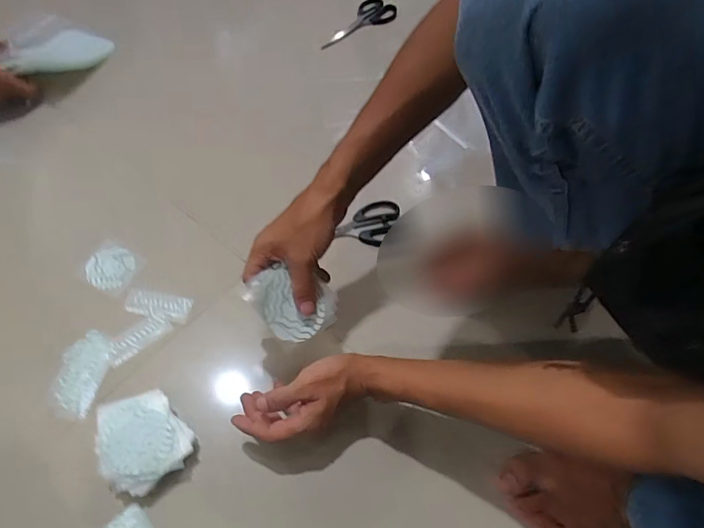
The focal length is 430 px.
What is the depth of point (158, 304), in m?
0.58
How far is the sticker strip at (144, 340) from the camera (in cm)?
56.2
